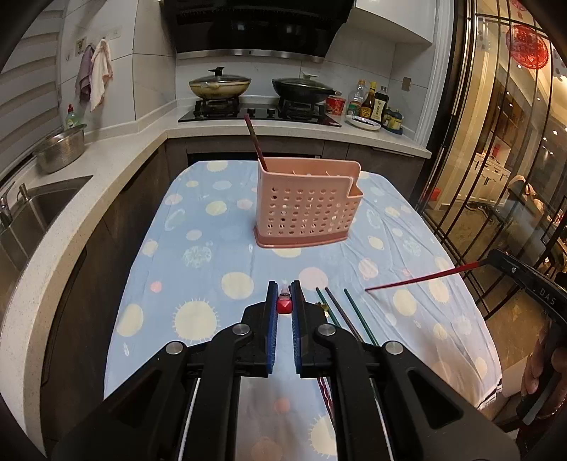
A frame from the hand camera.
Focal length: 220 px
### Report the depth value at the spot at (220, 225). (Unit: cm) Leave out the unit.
41.4

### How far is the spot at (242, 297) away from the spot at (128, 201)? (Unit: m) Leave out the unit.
0.467

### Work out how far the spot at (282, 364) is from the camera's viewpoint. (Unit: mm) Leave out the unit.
238

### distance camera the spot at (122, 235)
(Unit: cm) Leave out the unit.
47.6

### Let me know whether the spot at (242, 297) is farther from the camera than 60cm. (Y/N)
N

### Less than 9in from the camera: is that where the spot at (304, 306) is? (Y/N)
Y

